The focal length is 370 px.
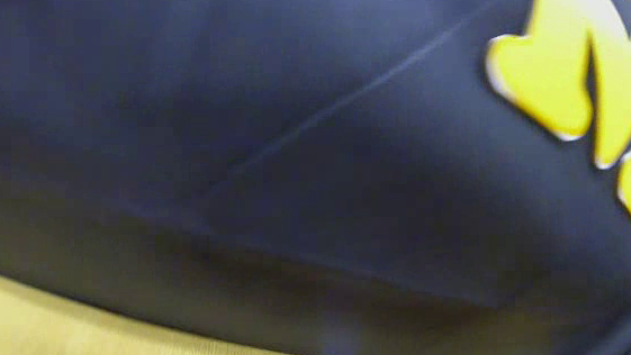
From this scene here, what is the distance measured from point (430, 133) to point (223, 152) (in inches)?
5.51

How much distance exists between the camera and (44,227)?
0.23 meters

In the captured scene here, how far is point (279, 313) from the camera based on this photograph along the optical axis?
31.7cm

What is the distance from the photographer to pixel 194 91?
203 mm

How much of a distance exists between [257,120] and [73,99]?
11.8cm

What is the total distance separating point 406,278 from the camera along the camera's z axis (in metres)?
0.31

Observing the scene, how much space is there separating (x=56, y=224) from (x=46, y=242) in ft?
0.11

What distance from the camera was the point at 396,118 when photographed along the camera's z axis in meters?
0.23

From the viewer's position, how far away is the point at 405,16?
0.651 ft

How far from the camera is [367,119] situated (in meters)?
0.23

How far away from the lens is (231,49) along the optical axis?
196 mm

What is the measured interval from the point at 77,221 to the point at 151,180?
82 millimetres

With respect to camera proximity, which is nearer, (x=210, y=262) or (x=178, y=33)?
(x=178, y=33)

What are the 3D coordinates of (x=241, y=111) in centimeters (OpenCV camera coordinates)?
(-4.3, -4.6, 21.5)

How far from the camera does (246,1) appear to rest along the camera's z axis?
0.598 ft

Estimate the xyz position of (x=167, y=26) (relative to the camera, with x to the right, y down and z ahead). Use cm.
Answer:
(-7.6, -10.5, 18.2)

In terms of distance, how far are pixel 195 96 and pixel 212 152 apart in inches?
1.72

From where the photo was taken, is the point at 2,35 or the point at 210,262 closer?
the point at 2,35

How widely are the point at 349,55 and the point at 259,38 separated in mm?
53

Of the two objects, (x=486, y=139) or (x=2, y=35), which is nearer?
(x=2, y=35)

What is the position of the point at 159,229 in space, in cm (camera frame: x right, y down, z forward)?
(-11.6, 4.3, 24.7)
